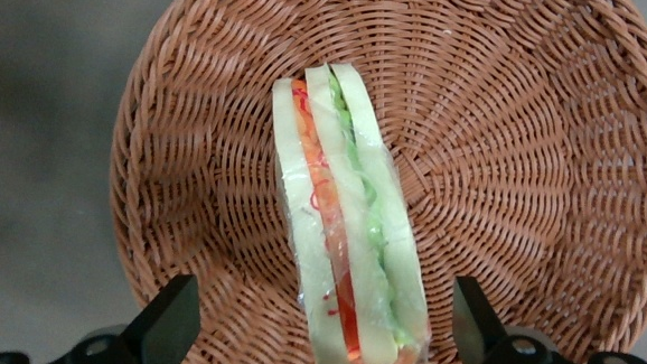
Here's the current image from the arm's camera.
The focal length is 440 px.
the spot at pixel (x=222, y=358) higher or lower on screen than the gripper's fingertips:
Lower.
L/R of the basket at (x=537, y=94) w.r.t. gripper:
Right.
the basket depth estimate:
25 cm.
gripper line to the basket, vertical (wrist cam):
Up by 7 cm.
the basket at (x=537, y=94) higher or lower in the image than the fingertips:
Higher.
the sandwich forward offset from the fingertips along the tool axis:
2 cm.
